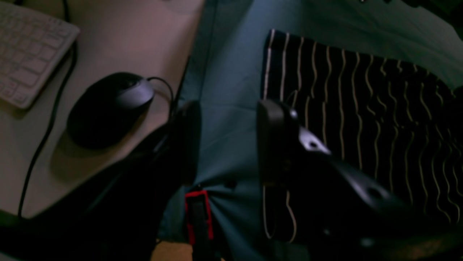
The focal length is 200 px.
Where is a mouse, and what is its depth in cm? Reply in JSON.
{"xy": [108, 104], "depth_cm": 21.8}
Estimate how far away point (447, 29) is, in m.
0.443
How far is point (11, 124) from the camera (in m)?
0.216
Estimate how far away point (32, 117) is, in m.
0.223
